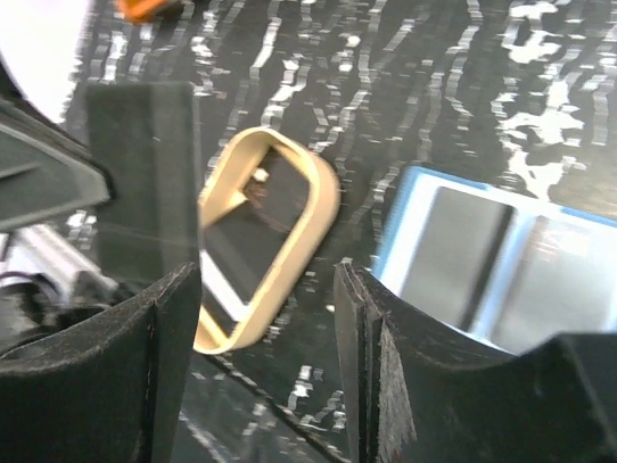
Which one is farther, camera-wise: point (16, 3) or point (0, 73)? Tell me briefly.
My answer is point (16, 3).
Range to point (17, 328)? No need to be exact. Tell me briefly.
It's about 38cm away.
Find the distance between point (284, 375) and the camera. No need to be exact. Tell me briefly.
That's 38cm.
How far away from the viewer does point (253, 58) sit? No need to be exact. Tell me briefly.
That's 42cm.
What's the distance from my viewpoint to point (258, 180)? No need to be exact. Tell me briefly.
39cm or so.
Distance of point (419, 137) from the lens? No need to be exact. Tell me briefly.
Its depth is about 33cm.
